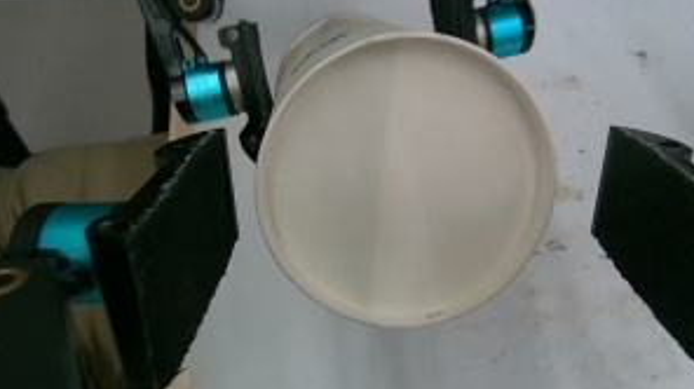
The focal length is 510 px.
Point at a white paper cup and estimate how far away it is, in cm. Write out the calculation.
Position in the image: (406, 181)
Endpoints: (264, 145), (549, 213)
Size in pixels = sqrt((549 - 264)^2 + (213 - 145)^2) = 293 px
True size: about 5.4 cm
Distance = focal length * true size / size in pixels = 510 * 5.4 / 293 = 9.4 cm
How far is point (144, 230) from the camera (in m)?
0.069
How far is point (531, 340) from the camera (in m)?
0.209
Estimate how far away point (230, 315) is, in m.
0.213
